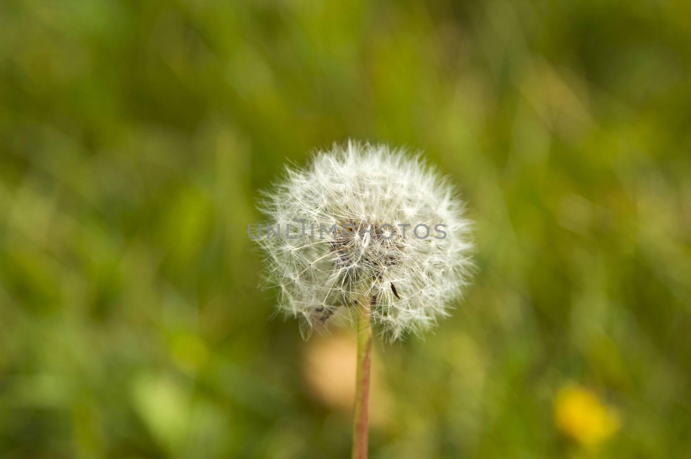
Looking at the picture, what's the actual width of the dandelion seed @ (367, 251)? ~4.5 centimetres
